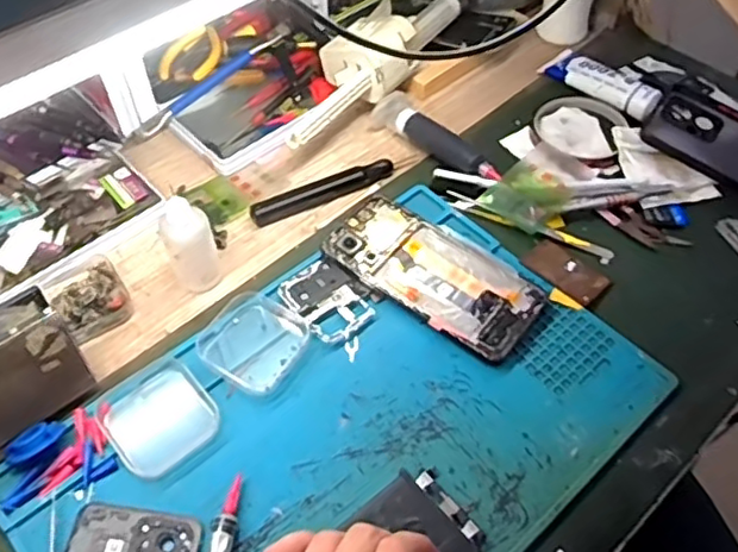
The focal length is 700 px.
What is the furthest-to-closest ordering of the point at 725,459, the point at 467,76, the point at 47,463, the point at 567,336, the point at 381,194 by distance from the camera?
the point at 725,459
the point at 467,76
the point at 381,194
the point at 567,336
the point at 47,463

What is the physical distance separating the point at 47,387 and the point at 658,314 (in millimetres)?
414

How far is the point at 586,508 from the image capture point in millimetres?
418

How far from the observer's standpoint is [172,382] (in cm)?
46.0

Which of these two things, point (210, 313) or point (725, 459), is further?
point (725, 459)

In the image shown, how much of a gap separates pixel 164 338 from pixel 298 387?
4.24 inches

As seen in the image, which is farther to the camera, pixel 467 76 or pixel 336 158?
pixel 467 76

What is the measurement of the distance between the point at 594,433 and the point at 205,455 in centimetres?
24.5

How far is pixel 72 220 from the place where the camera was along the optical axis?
55.5cm

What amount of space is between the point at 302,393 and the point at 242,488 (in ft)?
0.238

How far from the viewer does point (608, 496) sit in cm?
42.2

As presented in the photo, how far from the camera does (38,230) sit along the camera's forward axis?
0.550 metres

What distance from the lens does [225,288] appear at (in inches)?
20.75

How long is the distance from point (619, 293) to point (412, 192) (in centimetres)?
17.8

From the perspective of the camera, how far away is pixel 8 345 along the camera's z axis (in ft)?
1.325

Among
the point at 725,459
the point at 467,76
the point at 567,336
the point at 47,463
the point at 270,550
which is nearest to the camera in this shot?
the point at 270,550

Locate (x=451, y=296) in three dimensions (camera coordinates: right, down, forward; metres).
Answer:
(0.060, 0.015, 0.504)

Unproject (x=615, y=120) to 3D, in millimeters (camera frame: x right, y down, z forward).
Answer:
(222, -140, 629)

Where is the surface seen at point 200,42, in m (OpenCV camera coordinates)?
(-0.156, -0.216, 0.647)

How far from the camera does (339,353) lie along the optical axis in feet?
1.577

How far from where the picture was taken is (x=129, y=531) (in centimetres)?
40.2

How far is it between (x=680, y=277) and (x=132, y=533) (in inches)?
16.32

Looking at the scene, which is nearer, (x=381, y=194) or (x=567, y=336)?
(x=567, y=336)
